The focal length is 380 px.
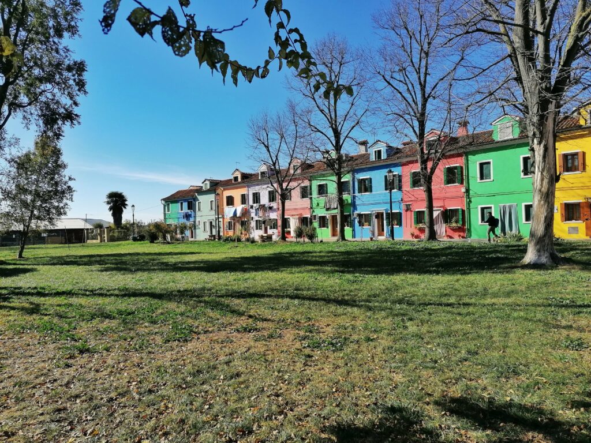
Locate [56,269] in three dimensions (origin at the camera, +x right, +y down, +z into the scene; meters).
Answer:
(-10.98, 2.21, 17.22)

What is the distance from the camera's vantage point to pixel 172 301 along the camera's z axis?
8.48 m

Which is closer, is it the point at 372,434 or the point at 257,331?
the point at 372,434

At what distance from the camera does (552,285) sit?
8438 mm

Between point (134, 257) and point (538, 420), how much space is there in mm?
22915

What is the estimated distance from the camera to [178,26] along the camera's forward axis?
2133mm

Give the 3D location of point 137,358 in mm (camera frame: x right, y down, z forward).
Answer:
(-2013, 1748, 4781)

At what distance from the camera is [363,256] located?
16.3 meters

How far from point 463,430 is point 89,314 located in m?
7.05

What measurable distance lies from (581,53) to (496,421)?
10580 millimetres

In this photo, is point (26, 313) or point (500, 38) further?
point (500, 38)

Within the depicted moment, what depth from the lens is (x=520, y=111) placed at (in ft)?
35.4

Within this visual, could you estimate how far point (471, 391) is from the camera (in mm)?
3512

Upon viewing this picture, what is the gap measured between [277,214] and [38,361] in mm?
37308

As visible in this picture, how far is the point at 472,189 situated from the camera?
28094 mm

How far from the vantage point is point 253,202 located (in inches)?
1774

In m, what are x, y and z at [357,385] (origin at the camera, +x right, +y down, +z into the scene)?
(0.62, 1.64, 3.77)

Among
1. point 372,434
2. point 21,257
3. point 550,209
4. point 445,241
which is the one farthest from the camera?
point 21,257

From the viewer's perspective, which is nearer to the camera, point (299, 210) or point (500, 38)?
point (500, 38)

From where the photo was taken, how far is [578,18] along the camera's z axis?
949 cm

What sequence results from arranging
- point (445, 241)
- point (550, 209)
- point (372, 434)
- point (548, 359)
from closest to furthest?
point (372, 434) < point (548, 359) < point (550, 209) < point (445, 241)

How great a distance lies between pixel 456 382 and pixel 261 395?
6.31 feet

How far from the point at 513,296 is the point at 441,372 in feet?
15.5
